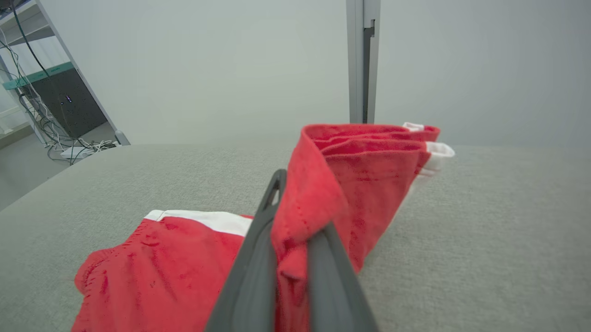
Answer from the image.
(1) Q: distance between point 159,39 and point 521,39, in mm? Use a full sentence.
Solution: Measured in 3D, the distance from point 159,39 to point 521,39 is 867 mm.
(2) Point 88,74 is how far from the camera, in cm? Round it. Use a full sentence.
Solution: Along the camera's viewing axis, point 88,74 is 79 cm out.
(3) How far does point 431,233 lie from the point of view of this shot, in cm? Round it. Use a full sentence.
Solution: The estimated depth of point 431,233 from the camera is 20 cm.
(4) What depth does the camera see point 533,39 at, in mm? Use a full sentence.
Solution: The camera is separated from point 533,39 by 413 mm.
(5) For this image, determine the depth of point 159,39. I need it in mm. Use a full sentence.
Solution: From the viewpoint of this photo, point 159,39 is 633 mm away.
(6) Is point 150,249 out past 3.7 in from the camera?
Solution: Yes
